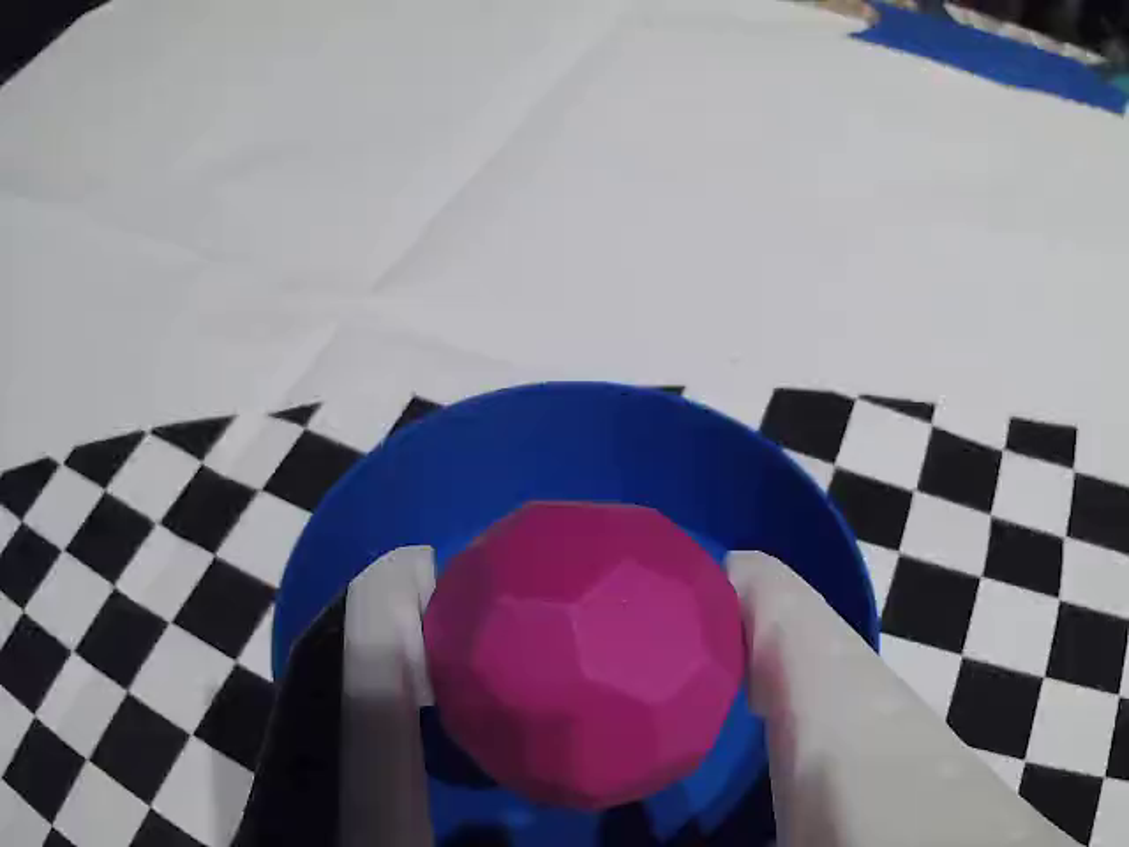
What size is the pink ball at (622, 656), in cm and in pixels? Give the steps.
Actual span ≈ 3.5 cm
Endpoints: (427, 656), (743, 656)
Apparent span = 743 - 427 = 316 px
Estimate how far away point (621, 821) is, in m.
0.164
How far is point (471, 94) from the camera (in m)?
0.324
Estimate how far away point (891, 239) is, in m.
0.272
